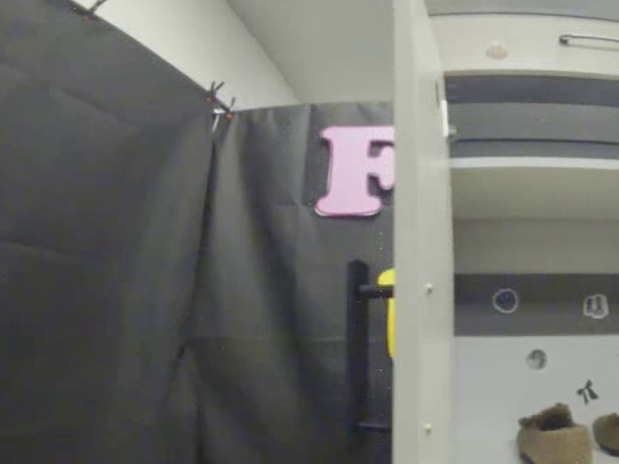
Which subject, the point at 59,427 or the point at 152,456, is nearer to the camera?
the point at 59,427

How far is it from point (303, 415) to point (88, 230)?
2.467 feet

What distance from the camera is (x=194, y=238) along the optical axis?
1235 mm

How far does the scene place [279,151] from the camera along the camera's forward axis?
1.366 m

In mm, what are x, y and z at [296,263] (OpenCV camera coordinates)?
(-36, 99, 1199)

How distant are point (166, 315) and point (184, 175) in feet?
1.571

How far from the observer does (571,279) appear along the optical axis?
672 millimetres

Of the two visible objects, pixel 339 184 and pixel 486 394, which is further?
pixel 339 184

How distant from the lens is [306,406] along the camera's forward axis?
1.023 meters

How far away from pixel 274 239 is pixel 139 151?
48.7 centimetres

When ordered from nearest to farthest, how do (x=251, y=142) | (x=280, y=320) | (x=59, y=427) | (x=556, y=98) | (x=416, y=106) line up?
(x=416, y=106), (x=556, y=98), (x=59, y=427), (x=280, y=320), (x=251, y=142)

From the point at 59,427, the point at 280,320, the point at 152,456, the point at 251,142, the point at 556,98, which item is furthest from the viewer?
the point at 251,142

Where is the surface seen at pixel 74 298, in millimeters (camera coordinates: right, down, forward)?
(-519, 134, 824)

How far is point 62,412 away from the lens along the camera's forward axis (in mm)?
709

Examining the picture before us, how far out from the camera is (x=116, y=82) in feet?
3.366

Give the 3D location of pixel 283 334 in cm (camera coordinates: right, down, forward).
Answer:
(-7.4, 30.8, 111.6)

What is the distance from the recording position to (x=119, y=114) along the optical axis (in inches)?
40.70

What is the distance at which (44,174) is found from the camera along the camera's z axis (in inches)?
31.39

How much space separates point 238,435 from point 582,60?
1.217 metres

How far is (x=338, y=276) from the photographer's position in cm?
115.5

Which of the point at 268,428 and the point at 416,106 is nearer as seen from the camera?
the point at 416,106

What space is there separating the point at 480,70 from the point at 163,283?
0.924m

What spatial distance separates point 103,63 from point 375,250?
0.970 metres
